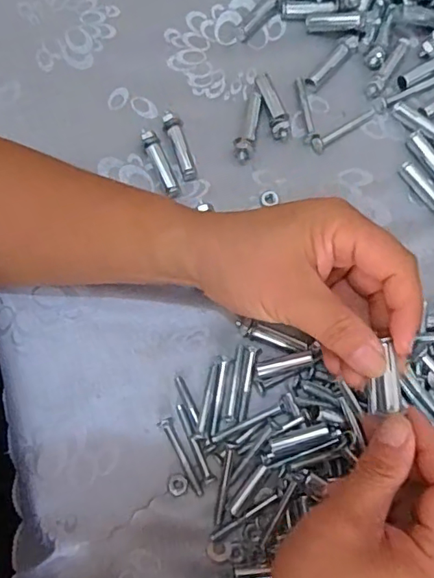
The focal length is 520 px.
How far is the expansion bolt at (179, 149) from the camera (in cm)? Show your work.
Endpoints: (168, 112), (190, 181)
Physical size ≈ 5.5 cm
Apparent size = sqrt((190 - 168)^2 + (181 - 112)^2) = 72 px
Distance from the camera = focal length * physical size / apparent size = 520 * 5.5 / 72 = 39.7 cm
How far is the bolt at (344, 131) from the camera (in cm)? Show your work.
Endpoints: (312, 149), (372, 108)
Physical size ≈ 5.6 cm
Apparent size = sqrt((372 - 312)^2 + (149 - 108)^2) = 73 px
Distance from the camera = focal length * physical size / apparent size = 520 * 5.6 / 73 = 39.9 cm
